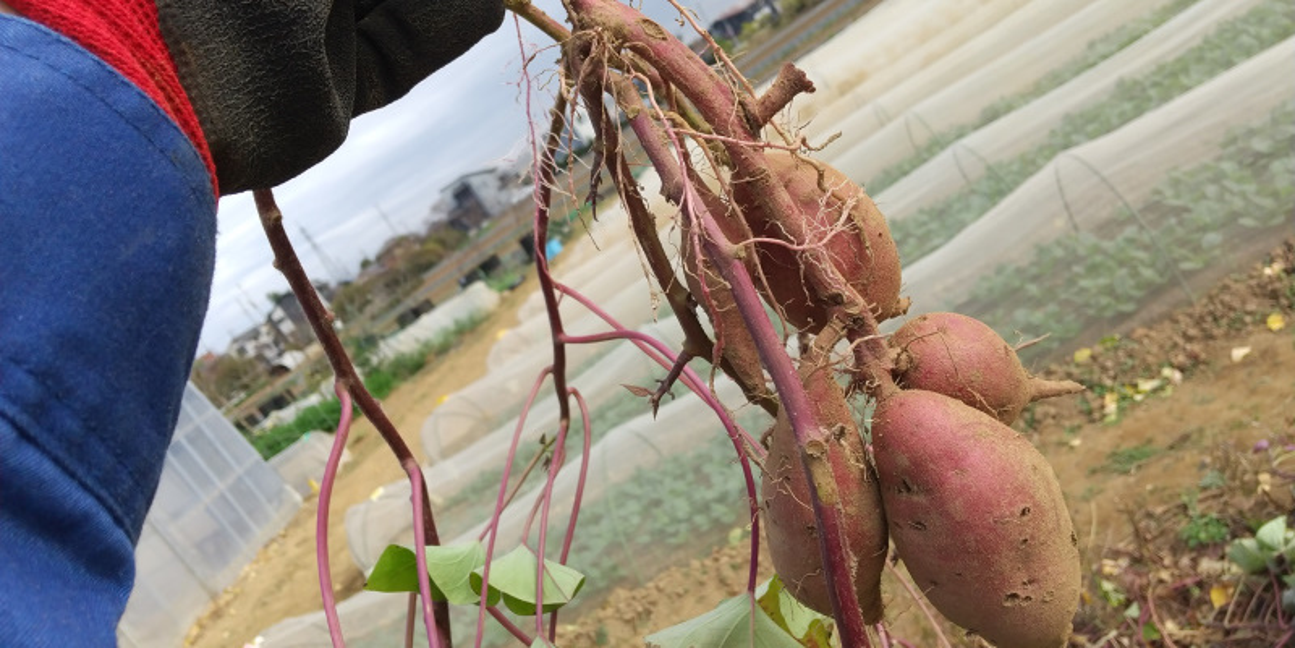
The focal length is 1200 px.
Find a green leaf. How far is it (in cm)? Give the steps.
Position in the image: (439, 571)
Edge pixels: (373, 571), (497, 593)
Size in pixels = sqrt((497 - 373)^2 + (593 - 571)^2) = 126 px
Real size: about 7.9 cm
Distance = focal length * real size / size in pixels = 1200 * 7.9 / 126 = 75.2 cm
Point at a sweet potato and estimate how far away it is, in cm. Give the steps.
Position in the image: (800, 512)
Edge pixels: (810, 373), (829, 613)
Size in pixels = sqrt((829 - 810)^2 + (613 - 373)^2) = 241 px
Real size: about 11.7 cm
Distance = focal length * real size / size in pixels = 1200 * 11.7 / 241 = 58.3 cm
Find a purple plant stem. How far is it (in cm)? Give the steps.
Position in the image: (729, 428)
Edge pixels: (609, 318), (758, 577)
Size in pixels = sqrt((758 - 609)^2 + (577 - 318)^2) = 299 px
Real size: about 14.9 cm
Distance = focal length * real size / size in pixels = 1200 * 14.9 / 299 = 59.8 cm
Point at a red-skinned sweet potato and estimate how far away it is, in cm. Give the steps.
Position in the image: (968, 365)
Edge pixels: (891, 336), (1080, 391)
Size in pixels = sqrt((1080 - 891)^2 + (391 - 336)^2) = 197 px
Real size: about 10.2 cm
Distance = focal length * real size / size in pixels = 1200 * 10.2 / 197 = 62.1 cm
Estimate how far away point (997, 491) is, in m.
0.576
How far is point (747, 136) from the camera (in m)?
0.570
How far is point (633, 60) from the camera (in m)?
0.564
